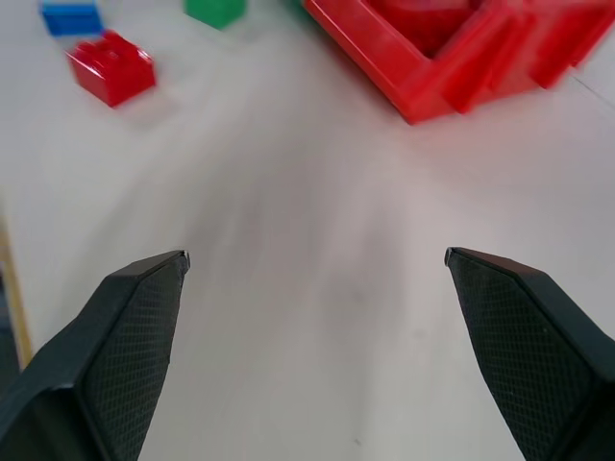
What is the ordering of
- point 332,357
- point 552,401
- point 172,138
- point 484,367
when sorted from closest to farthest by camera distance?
point 552,401, point 484,367, point 332,357, point 172,138

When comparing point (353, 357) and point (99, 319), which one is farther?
point (353, 357)

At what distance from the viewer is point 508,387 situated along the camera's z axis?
74 mm

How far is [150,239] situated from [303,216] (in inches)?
2.79

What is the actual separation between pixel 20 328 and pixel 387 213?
0.163 metres

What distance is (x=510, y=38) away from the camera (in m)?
0.183

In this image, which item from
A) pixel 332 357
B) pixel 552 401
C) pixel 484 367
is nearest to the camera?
pixel 552 401

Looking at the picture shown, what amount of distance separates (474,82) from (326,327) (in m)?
0.156

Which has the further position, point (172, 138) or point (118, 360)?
point (172, 138)

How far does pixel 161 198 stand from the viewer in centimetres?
18.0

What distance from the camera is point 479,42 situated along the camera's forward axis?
181mm

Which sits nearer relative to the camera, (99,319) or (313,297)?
(99,319)

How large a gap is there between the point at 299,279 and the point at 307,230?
2.6 centimetres

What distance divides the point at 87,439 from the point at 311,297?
112mm

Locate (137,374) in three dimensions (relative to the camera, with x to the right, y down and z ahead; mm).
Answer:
(-30, 27, 70)

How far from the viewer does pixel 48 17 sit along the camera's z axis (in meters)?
0.219

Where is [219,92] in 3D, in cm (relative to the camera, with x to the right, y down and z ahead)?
(-5.0, -8.3, 22.9)

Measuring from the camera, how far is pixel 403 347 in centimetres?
15.1

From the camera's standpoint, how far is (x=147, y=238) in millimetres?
166

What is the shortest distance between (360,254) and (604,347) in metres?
0.122

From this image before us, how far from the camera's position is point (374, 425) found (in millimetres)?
134

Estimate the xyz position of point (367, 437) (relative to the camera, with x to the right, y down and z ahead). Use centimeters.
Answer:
(2.3, 7.3, 13.1)

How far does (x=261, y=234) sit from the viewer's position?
0.580 feet
